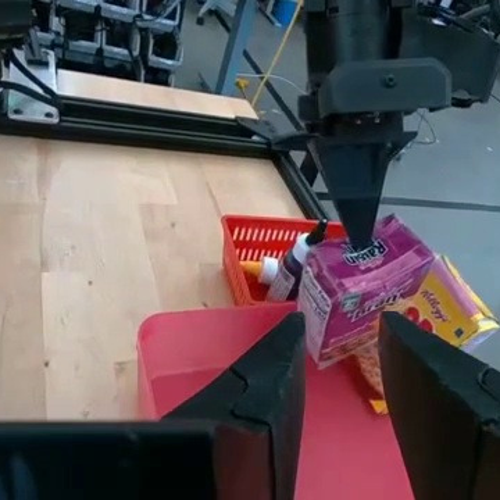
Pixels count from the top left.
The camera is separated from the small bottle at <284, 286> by 39 cm.
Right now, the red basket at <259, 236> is 35 cm from the gripper tips.
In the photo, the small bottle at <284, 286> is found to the left of the gripper.
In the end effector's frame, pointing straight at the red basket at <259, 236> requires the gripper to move down.
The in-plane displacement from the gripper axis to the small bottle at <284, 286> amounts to 2 cm left and 11 cm down.
